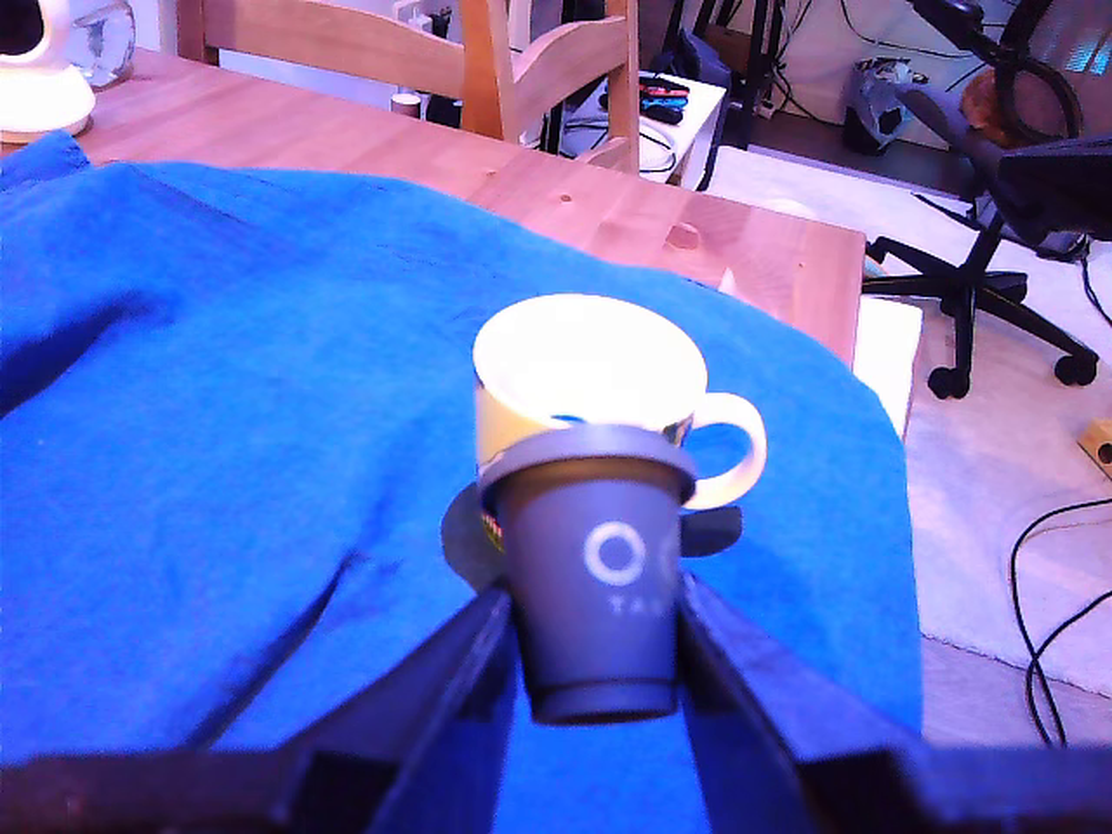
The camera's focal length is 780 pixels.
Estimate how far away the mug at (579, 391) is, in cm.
27.5
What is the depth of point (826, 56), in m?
2.939
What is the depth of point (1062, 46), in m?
1.597
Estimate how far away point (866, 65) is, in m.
2.876
